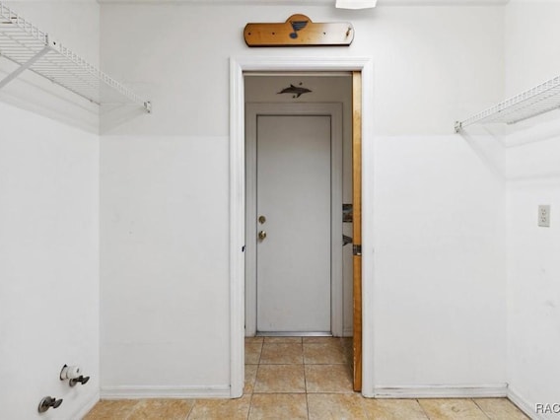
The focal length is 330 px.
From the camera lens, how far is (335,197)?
2.87 m

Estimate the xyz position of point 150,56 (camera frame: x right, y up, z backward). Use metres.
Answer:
(-0.76, 0.91, -1.97)

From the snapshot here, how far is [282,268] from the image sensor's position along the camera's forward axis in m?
2.94

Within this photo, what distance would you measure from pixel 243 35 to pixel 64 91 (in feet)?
3.27

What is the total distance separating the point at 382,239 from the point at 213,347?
1.19 m

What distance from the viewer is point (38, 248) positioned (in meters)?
1.52

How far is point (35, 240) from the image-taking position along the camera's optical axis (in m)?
1.50

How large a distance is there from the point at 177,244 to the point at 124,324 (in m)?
0.57

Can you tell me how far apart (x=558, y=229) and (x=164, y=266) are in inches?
83.0

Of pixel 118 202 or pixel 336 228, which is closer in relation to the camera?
pixel 118 202

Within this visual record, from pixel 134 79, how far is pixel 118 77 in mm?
92

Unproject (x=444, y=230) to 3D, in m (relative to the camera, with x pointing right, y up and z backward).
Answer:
(0.98, -0.12, -1.91)

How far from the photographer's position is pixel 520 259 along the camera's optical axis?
5.92 feet

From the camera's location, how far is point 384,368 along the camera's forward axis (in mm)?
1930

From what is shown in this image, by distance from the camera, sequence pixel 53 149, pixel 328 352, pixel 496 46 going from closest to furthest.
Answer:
pixel 53 149 < pixel 496 46 < pixel 328 352

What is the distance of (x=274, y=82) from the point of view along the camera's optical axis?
111 inches

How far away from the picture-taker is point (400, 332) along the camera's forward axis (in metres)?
1.93

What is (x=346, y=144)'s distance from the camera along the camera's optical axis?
2836 mm

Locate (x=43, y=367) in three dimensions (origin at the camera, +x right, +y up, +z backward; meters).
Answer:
(-1.09, -0.73, -1.56)

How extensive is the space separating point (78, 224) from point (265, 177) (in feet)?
5.00

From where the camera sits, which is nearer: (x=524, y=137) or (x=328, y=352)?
(x=524, y=137)

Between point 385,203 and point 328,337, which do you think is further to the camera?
point 328,337

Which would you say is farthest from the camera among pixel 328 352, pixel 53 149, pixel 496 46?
pixel 328 352
